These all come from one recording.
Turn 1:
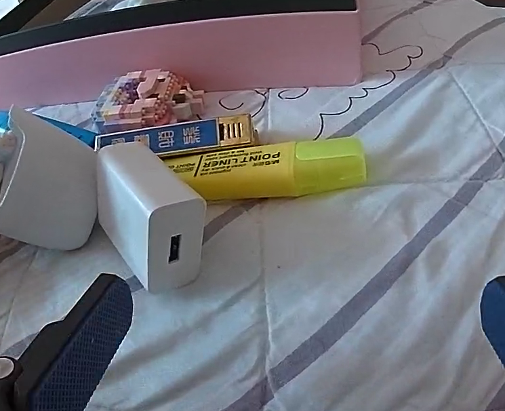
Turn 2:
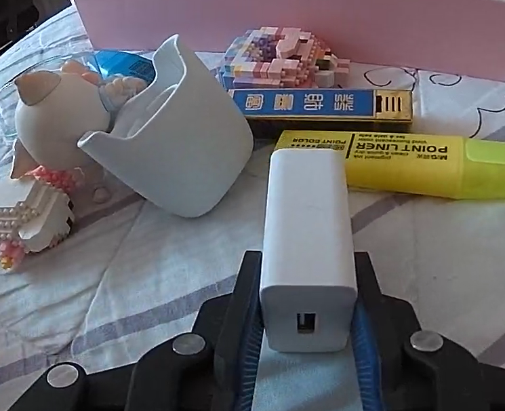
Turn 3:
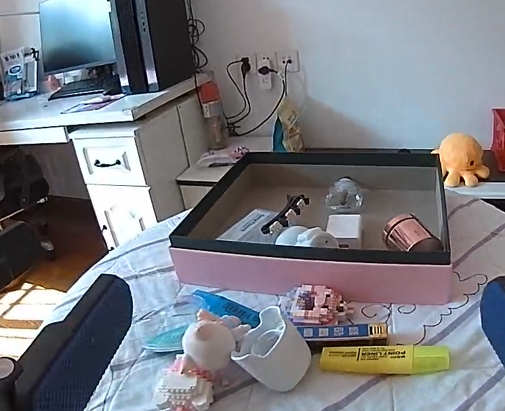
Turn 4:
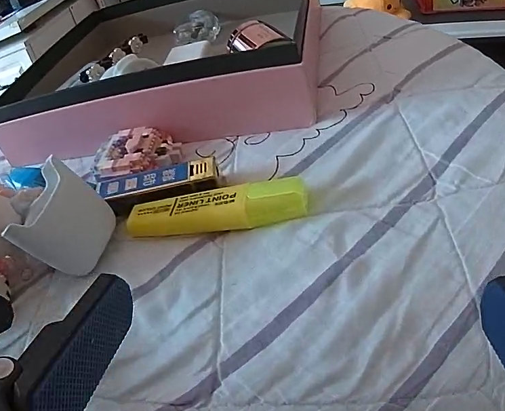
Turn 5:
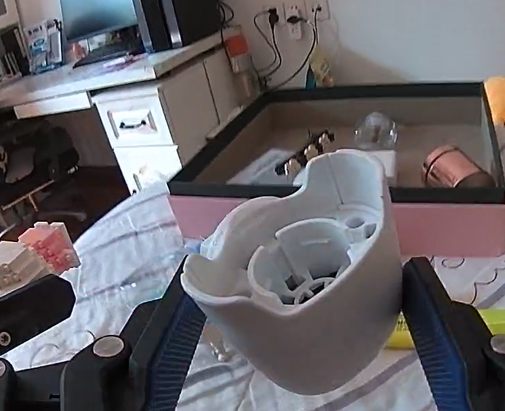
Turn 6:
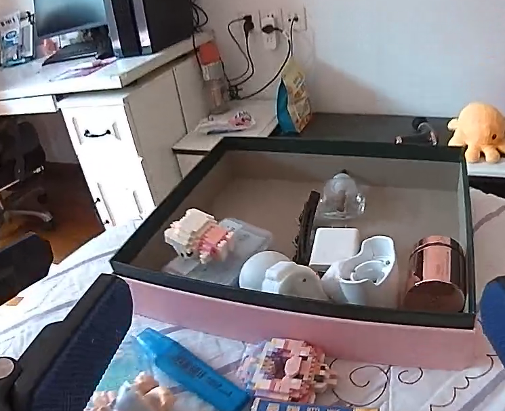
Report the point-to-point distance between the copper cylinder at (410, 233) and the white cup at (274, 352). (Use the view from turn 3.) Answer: Taking depth into account, the copper cylinder at (410, 233) and the white cup at (274, 352) are 18.5 cm apart.
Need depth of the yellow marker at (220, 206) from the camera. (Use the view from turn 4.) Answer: The distance from the camera to the yellow marker at (220, 206) comes out to 21.5 cm.
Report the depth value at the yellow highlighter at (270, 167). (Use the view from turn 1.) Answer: The depth of the yellow highlighter at (270, 167) is 17.1 cm.
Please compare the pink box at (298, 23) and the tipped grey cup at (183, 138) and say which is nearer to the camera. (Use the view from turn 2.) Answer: When the pink box at (298, 23) and the tipped grey cup at (183, 138) are compared by distance to the camera, the closer is the tipped grey cup.
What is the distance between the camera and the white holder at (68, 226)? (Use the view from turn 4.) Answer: From where the picture was taken, the white holder at (68, 226) is about 20.9 cm away.
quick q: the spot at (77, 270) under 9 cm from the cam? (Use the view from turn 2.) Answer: No
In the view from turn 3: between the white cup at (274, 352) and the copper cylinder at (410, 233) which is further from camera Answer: Of the white cup at (274, 352) and the copper cylinder at (410, 233), the camera is farther from the copper cylinder.
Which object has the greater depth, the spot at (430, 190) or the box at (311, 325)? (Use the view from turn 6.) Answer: Between the spot at (430, 190) and the box at (311, 325), the one lying at greater depth is the spot at (430, 190).
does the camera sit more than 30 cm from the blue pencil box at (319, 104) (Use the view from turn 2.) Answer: No
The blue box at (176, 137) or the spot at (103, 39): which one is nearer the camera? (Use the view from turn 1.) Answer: When the blue box at (176, 137) and the spot at (103, 39) are compared by distance to the camera, the closer is the blue box at (176, 137).
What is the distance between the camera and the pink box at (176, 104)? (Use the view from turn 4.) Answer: Along the camera's viewing axis, the pink box at (176, 104) is 27.3 cm out.
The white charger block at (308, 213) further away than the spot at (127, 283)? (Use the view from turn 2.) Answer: No
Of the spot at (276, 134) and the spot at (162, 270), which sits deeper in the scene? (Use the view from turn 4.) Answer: Depth comparison of the spot at (276, 134) and the spot at (162, 270): the farther is the spot at (276, 134).
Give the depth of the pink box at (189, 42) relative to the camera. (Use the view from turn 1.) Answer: The range from the camera to the pink box at (189, 42) is 22.3 cm.
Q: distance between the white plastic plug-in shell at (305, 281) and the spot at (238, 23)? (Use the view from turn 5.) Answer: Between the white plastic plug-in shell at (305, 281) and the spot at (238, 23), the distance is 159.9 cm.
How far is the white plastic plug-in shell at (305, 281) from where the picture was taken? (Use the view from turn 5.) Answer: From the lens, the white plastic plug-in shell at (305, 281) is about 11.4 cm away.
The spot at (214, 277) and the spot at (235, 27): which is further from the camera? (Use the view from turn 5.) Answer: Given the spot at (214, 277) and the spot at (235, 27), the farther one from the lens is the spot at (235, 27).
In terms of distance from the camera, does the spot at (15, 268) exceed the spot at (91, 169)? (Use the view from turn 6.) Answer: No
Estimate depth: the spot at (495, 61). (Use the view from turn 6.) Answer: The depth of the spot at (495, 61) is 114.7 cm.
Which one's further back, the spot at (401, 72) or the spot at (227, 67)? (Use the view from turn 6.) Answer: Comparing how far the spot at (401, 72) and the spot at (227, 67) are from the camera, the farther is the spot at (227, 67).
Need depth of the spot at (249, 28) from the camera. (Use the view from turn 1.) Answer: The camera sees the spot at (249, 28) at a depth of 21.1 cm.
